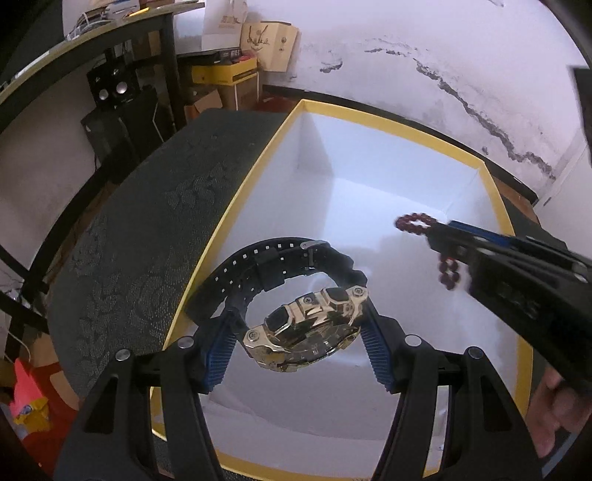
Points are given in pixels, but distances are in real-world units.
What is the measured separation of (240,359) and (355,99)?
1577 millimetres

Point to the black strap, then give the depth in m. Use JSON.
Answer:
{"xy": [281, 259], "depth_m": 0.121}

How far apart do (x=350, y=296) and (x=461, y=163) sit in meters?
0.251

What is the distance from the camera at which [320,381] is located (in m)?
0.170

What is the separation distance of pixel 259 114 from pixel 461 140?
151.7 centimetres

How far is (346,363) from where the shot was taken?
180 mm

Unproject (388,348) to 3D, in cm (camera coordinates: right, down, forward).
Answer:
(3.4, 4.0, 7.2)

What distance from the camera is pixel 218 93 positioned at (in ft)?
3.123

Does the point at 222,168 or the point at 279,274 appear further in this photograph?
the point at 222,168

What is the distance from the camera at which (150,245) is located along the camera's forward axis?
8.98 inches

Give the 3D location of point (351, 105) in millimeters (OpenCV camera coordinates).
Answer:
(372, -903, 1314)

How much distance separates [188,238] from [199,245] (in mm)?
18

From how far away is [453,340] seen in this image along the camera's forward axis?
7.50 inches

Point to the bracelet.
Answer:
[414,224]

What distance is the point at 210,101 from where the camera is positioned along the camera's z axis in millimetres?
873

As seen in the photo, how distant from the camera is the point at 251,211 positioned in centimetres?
16.7

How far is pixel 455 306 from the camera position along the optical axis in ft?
0.694

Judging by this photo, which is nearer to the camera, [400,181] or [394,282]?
[394,282]

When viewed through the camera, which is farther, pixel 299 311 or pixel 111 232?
pixel 111 232
